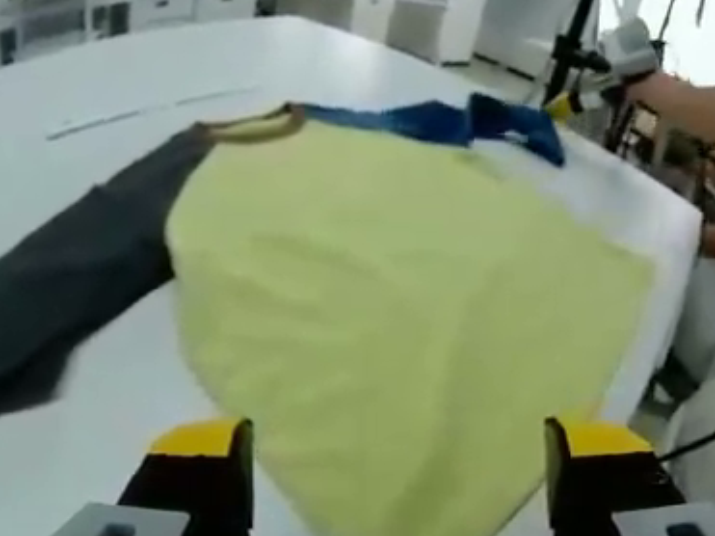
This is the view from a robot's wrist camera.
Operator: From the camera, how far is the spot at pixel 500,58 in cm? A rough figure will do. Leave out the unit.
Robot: 429
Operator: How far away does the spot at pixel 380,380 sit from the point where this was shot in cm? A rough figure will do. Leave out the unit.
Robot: 21
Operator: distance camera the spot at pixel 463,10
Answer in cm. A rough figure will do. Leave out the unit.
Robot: 364
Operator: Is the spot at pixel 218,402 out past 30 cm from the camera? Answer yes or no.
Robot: no
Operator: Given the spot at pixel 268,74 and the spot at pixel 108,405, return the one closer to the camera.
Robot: spot at pixel 108,405
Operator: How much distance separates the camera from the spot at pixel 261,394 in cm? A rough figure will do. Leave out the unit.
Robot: 20
